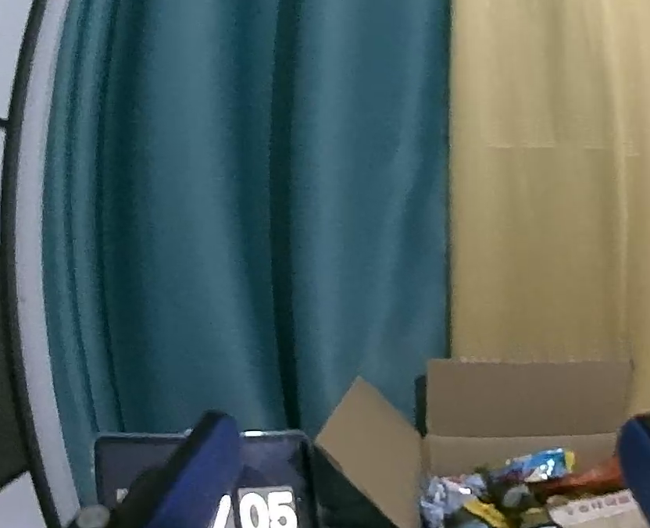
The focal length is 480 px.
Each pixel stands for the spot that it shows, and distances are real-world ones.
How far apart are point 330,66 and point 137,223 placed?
0.278m

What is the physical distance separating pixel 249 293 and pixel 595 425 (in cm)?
45.8

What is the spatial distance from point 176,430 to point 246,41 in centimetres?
47.1

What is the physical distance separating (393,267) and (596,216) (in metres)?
0.243

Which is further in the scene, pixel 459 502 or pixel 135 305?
pixel 135 305

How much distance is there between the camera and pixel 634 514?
0.345 metres

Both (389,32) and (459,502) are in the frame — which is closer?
(459,502)

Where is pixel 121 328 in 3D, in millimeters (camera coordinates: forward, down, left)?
(558, 75, 257)

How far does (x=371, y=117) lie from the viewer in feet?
1.713

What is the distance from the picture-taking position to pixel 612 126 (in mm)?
432

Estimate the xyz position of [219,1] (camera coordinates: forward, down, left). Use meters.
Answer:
(0.490, -0.301, 0.136)

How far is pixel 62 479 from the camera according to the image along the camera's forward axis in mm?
485

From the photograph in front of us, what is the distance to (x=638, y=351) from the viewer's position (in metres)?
0.496

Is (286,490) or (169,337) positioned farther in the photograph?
(169,337)

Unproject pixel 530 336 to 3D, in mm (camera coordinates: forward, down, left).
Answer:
(517, 84, -238)

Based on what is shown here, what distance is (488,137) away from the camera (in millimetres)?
501

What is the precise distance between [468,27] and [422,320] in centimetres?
35.5

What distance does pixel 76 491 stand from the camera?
19.41 inches

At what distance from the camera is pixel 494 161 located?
0.502 m

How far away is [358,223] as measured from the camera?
52.7 centimetres

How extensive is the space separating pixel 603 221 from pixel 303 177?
1.074ft
